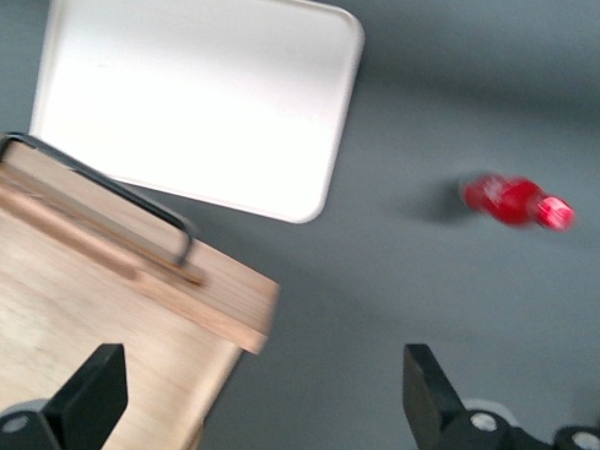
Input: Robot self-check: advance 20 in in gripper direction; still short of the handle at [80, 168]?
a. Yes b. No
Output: b
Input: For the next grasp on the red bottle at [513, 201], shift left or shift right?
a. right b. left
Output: a
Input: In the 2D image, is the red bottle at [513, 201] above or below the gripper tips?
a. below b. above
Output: b
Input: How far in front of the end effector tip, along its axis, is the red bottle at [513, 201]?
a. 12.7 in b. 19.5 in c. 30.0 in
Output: a
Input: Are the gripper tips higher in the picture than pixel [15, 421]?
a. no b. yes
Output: b
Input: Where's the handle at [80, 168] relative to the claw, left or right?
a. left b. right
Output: a
